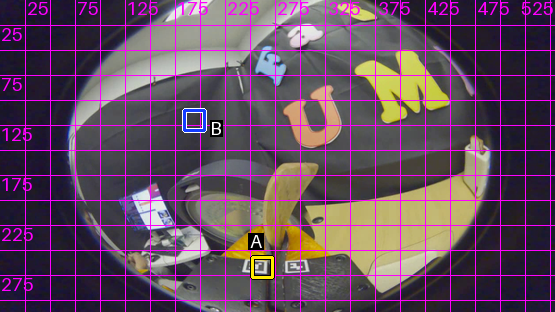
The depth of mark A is 6 centimeters.
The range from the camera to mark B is 91 centimeters.
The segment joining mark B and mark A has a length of 110 centimeters.
